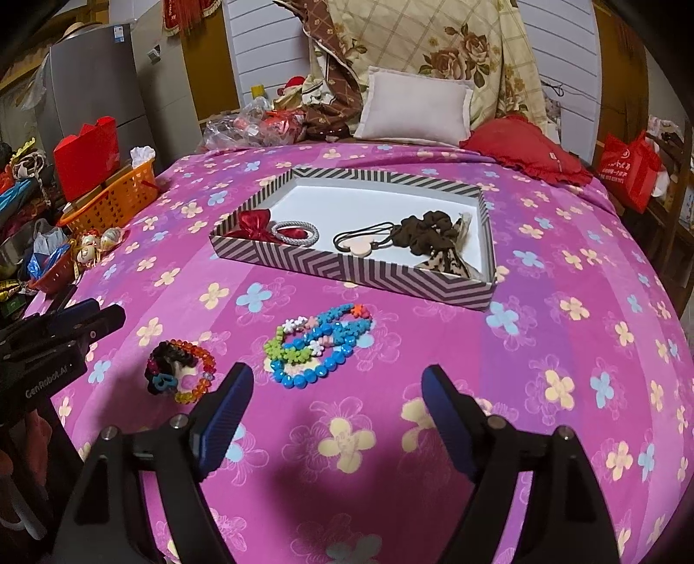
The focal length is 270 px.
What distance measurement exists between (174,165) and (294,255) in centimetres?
80.3

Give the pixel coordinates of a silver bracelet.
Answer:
[297, 232]

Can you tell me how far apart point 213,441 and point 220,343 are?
7.06 inches

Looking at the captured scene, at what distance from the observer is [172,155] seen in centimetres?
140.9

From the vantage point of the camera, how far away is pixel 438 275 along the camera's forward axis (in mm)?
214

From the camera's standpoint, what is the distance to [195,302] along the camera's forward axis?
274 mm

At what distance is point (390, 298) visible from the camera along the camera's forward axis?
0.249 meters

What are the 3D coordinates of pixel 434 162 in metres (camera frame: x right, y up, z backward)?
(0.223, 0.301, -0.508)

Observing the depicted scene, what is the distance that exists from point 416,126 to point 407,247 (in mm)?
695

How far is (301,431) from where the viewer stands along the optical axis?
17.0cm

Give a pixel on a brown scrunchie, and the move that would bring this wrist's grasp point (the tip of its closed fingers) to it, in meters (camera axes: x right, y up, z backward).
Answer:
[427,232], offset (0.097, 0.105, -0.135)

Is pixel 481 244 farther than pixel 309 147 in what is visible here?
No

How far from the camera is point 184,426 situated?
6.5 centimetres

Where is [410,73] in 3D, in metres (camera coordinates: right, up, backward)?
(0.292, 0.866, -0.728)

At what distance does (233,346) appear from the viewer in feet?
0.748

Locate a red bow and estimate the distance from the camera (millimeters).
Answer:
(252, 221), 332 millimeters

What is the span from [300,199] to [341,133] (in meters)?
0.614

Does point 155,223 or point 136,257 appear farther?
point 155,223

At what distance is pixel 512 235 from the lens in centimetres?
30.6

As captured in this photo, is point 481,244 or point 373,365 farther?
point 481,244
